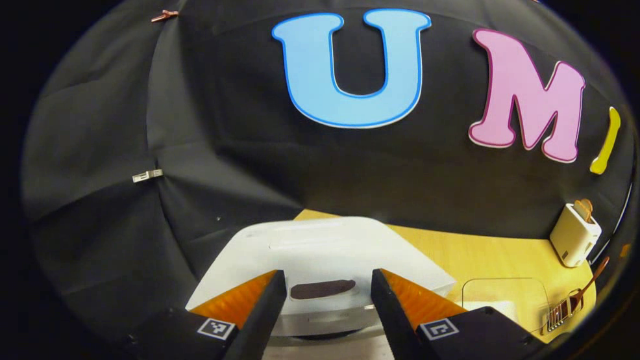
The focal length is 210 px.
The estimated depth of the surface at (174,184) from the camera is 57.2 cm.
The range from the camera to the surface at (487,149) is 34.7 cm.
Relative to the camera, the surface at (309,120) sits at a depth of 45.8 cm.
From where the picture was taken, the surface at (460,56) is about 26.5 cm away.
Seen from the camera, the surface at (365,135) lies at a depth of 43.5 cm.
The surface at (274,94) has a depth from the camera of 45.3 cm.
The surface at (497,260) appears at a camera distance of 37.4 cm.
